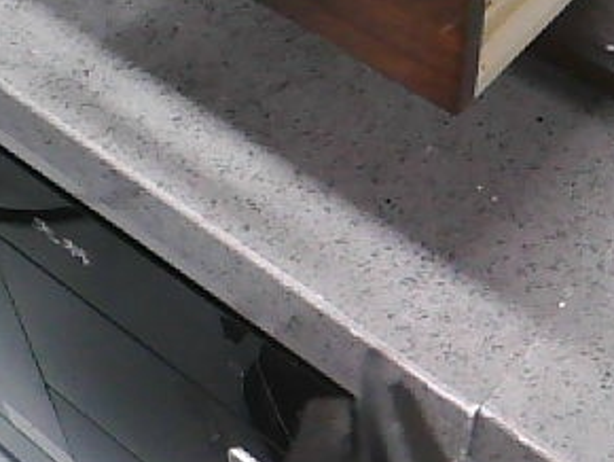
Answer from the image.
estimated 3D distance, pixel [89, 238] to pixel [538, 75] ... 10.0 inches.
pixel [538, 75] distance from lens ... 18.8 inches.
pixel [424, 340] distance from viewpoint ... 15.5 inches.
